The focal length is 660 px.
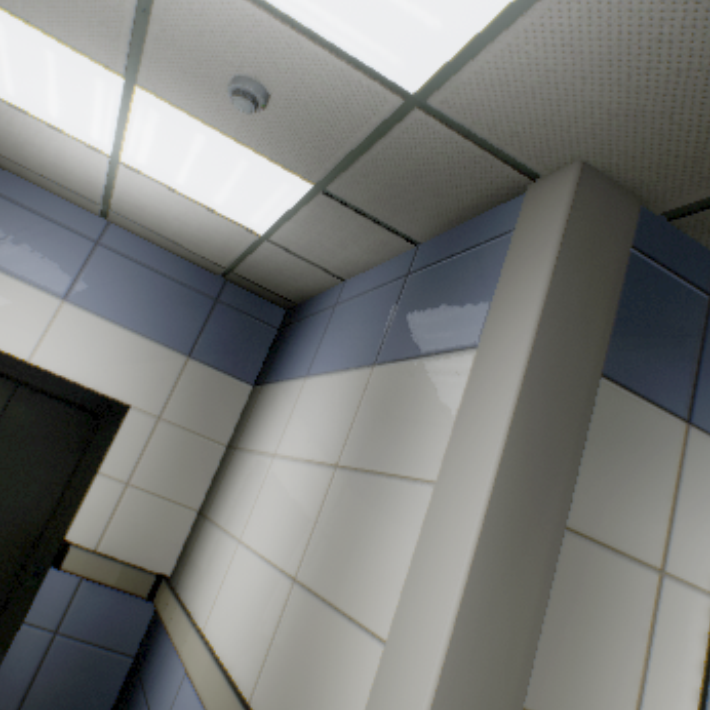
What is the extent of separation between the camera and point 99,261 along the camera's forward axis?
16.1 ft

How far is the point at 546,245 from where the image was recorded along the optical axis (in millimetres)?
2210

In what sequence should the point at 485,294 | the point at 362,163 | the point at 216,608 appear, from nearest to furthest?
1. the point at 485,294
2. the point at 362,163
3. the point at 216,608

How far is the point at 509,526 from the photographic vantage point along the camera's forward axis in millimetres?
1986

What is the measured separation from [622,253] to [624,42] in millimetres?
786

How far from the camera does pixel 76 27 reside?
2.57 m

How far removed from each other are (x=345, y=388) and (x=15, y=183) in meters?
3.13

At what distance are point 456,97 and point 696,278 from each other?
114 cm

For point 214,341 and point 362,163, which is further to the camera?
point 214,341

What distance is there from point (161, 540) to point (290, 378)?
63.3 inches

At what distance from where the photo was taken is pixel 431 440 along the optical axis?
242 cm

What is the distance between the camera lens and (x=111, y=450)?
4.88 m

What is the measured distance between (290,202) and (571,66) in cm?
188

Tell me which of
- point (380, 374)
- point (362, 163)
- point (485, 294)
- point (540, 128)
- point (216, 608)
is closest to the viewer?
point (540, 128)

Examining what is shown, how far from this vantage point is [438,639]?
6.24ft

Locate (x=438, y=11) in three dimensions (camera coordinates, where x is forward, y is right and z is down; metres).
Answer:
(1.82, 0.25, -1.02)

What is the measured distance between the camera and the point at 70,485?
186 inches

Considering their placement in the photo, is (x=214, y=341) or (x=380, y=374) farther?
(x=214, y=341)

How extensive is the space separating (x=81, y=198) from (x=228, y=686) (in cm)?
336

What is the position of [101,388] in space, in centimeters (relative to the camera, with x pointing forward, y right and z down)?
(488, -185, 21)

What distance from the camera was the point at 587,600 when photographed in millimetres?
2106

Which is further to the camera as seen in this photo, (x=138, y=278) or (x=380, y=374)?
(x=138, y=278)

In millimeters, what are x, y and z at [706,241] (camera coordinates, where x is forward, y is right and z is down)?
(2440, 1328, -442)
